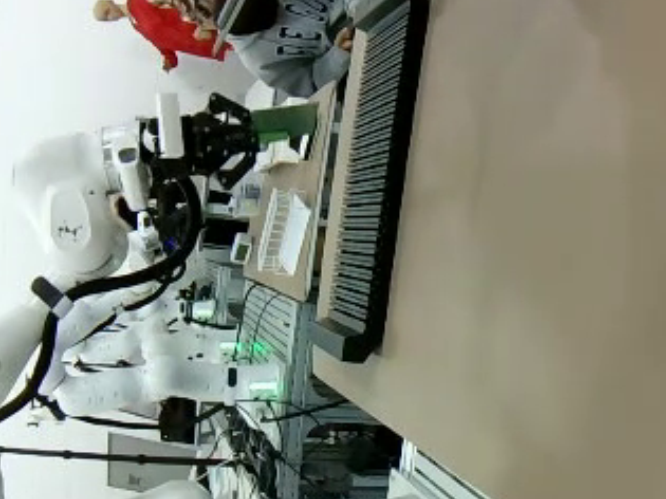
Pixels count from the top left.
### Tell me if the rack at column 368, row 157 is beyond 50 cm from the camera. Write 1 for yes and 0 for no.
1

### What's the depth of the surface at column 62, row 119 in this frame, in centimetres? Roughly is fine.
512 cm

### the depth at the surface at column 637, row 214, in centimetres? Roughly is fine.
46 cm

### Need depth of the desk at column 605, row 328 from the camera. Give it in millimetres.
481 mm

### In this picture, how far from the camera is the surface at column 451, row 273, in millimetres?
742 mm

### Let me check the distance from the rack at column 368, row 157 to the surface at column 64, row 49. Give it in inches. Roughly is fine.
185 in

